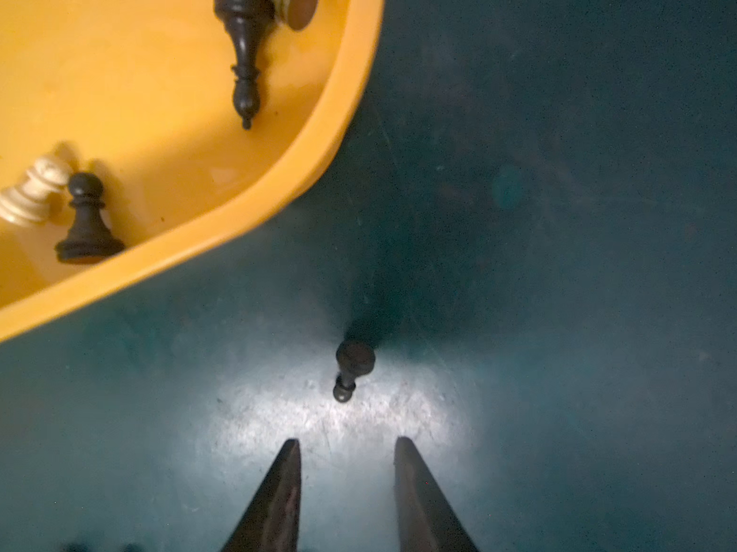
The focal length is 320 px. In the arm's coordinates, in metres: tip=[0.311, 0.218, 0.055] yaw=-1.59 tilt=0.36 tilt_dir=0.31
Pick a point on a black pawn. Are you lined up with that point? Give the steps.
Black pawn: at (90, 243)
Where the gripper would land: (351, 395)
Offset right in the image ~ -0.095 m
Offset up in the image ~ 0.059 m
Image right, in the arm's axes = (cos(yaw), sin(yaw)) = (cos(-1.59), sin(-1.59)) = (-0.019, -1.000)
Image up, in the arm's axes = (-sin(yaw), cos(yaw)) = (1.000, -0.019)
Move = offset right * image right + offset up * image up = -0.095 * (-0.019, -1.000) + 0.059 * (1.000, -0.019) = (0.061, 0.094) m
New position = tip + move = (0.311, 0.218) + (0.061, 0.094) = (0.372, 0.312) m
Distance to move = sqrt(0.061**2 + 0.094**2) = 0.112 m
Lined up (within 0.02 m)? 0.112 >= 0.02, so no
